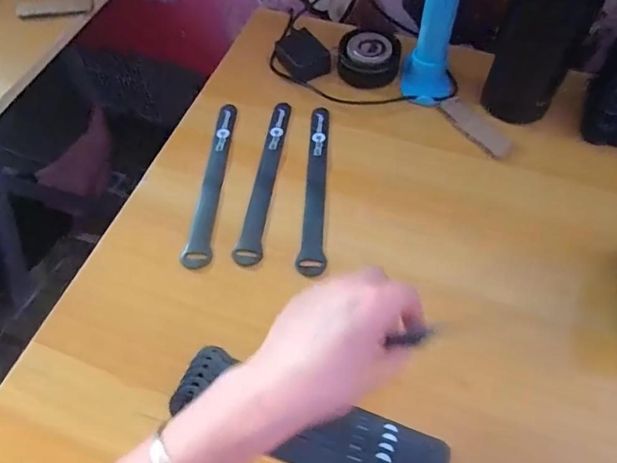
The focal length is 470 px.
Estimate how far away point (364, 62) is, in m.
0.533
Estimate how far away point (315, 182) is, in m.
0.460
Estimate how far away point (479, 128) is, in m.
0.500
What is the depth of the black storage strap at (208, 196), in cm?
46.8
